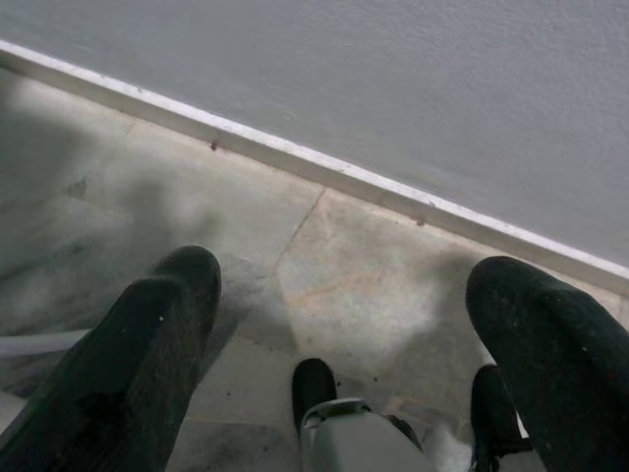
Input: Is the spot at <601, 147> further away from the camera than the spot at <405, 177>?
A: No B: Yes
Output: A
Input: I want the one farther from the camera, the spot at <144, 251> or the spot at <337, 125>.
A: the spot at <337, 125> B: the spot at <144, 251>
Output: B
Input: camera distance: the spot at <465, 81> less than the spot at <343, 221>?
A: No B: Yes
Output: B
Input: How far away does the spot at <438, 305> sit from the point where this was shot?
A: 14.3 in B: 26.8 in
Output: B
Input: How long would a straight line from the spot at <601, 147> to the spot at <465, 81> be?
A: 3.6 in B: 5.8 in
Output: B
